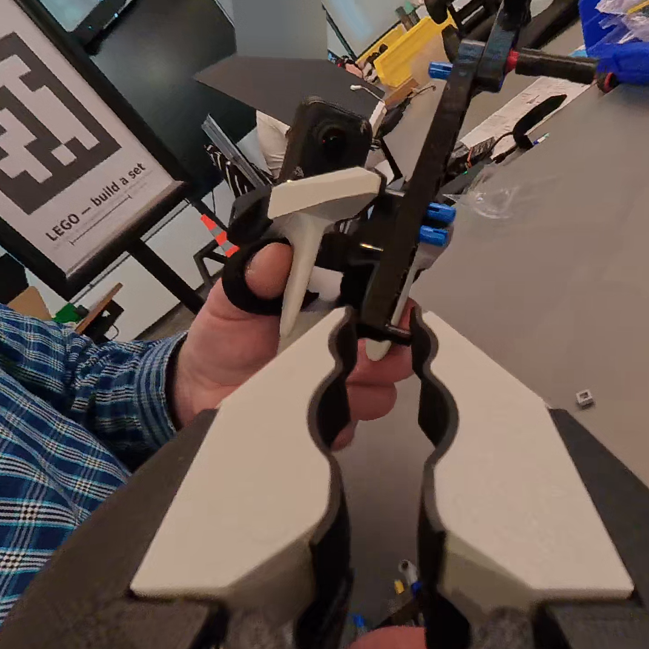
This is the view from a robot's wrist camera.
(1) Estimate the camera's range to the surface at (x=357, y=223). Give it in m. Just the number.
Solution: 0.221
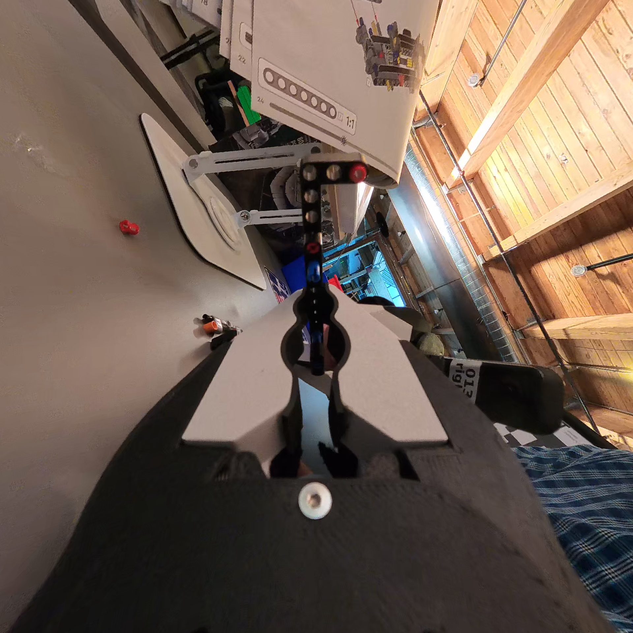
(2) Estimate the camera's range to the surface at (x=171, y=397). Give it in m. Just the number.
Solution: 0.074
